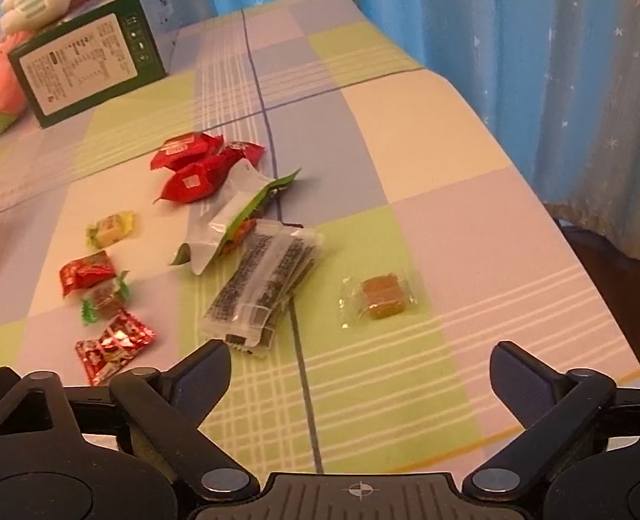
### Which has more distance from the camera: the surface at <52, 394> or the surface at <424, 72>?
surface at <424, 72>

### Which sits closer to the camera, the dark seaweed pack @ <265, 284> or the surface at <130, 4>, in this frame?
dark seaweed pack @ <265, 284>

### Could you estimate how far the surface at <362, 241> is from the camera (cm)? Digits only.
29.4

